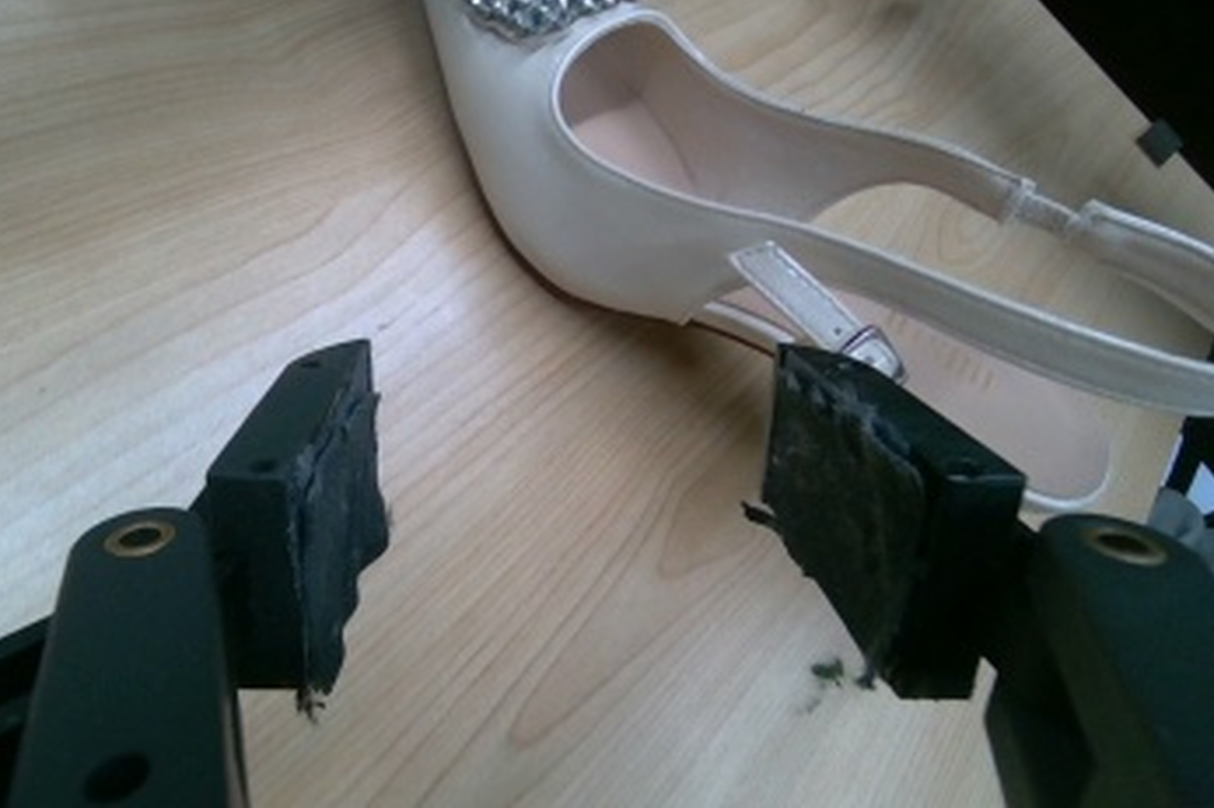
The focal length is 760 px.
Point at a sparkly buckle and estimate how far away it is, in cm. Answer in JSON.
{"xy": [540, 15], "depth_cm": 20.1}
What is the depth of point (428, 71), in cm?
23.7
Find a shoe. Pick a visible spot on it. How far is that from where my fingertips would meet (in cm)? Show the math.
Where the fingertips would meet: pixel (561, 438), depth ≈ 11.4 cm
Shoe: pixel (725, 183), depth ≈ 23.2 cm
Forward = object depth − fingertip depth = 23.2 − 11.4 = 11.8 cm
Right of the fingertips ≈ 6.0 cm
Down from the fingertips ≈ -7.0 cm
Straight-line distance = √(forward² + right² + down²) = √(11.8² + 6.0² + (-7.0)²) = 15.0 cm
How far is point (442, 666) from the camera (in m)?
0.167
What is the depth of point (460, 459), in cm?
18.9
